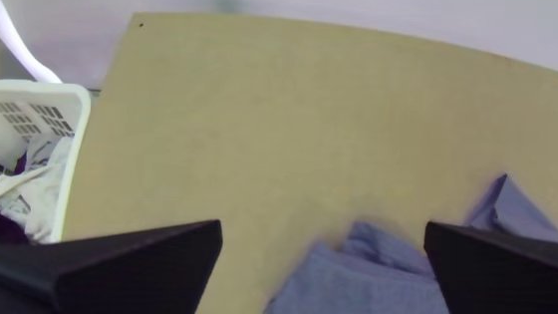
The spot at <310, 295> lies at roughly 30.8 centimeters from the camera.
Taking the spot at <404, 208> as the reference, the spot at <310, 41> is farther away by 8.3 centimeters.
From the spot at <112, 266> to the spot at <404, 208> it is 36.2 centimeters.
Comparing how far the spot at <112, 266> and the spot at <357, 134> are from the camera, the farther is the spot at <357, 134>.
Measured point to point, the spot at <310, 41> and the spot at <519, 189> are 35.1 centimeters apart.
